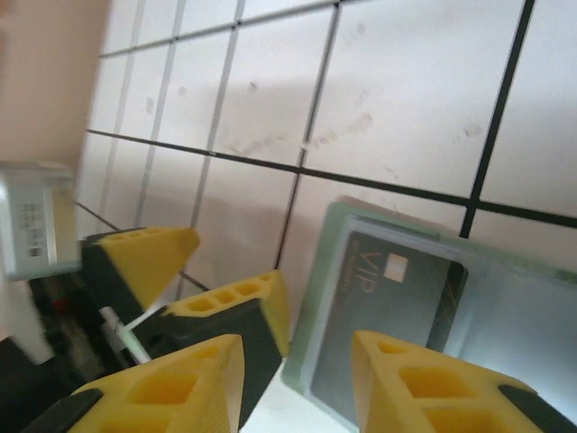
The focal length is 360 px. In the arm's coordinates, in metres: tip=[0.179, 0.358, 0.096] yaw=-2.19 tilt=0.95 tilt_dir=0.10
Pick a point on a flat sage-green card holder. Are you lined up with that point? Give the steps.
Flat sage-green card holder: pixel (505, 271)
Going straight down, the gripper lands at: (421, 326)
Error right in the image ≈ 0.031 m
Error up in the image ≈ 0.022 m
Image right, in the arm's axes = (cos(yaw), sin(yaw)) = (cos(-2.19), sin(-2.19)) = (-0.580, -0.814)
Image up, in the arm's axes = (-sin(yaw), cos(yaw)) = (0.814, -0.580)
Move = error right × image right + error up × image up = 0.031 × (-0.580, -0.814) + 0.022 × (0.814, -0.580) = (0.000, -0.038) m
Target = tip + move = (0.179, 0.358) + (0.000, -0.038) = (0.179, 0.320) m
Distance to move = √(0.000² + (-0.038)²) = 0.038 m
Lined up (within 0.02 m)? 0.038 ≥ 0.02, so no
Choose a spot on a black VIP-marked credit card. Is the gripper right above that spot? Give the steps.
Black VIP-marked credit card: pixel (388, 316)
Going straight down, the gripper lands at: (421, 326)
Error right in the image ≈ -0.015 m
Error up in the image ≈ 0.004 m
Image right, in the arm's axes = (cos(yaw), sin(yaw)) = (cos(-2.19), sin(-2.19)) = (-0.580, -0.814)
Image up, in the arm's axes = (-sin(yaw), cos(yaw)) = (0.814, -0.580)
Move = error right × image right + error up × image up = -0.015 × (-0.580, -0.814) + 0.004 × (0.814, -0.580) = (0.012, 0.010) m
Target = tip + move = (0.179, 0.358) + (0.012, 0.010) = (0.191, 0.368) m
Distance to move = √(0.012² + 0.010²) = 0.016 m
Lined up (within 0.02 m)? 0.016 < 0.02, so yes
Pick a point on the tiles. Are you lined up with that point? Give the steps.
Tiles: pixel (270, 99)
Going straight down, the gripper lands at: (421, 326)
Error right in the image ≈ -0.092 m
Error up in the image ≈ 0.141 m
Image right, in the arm's axes = (cos(yaw), sin(yaw)) = (cos(-2.19), sin(-2.19)) = (-0.580, -0.814)
Image up, in the arm's axes = (-sin(yaw), cos(yaw)) = (0.814, -0.580)
Move = error right × image right + error up × image up = -0.092 × (-0.580, -0.814) + 0.141 × (0.814, -0.580) = (0.168, -0.007) m
Target = tip + move = (0.179, 0.358) + (0.168, -0.007) = (0.347, 0.351) m
Distance to move = √(0.168² + (-0.007)²) = 0.168 m
Lined up (within 0.02 m)? 0.168 ≥ 0.02, so no
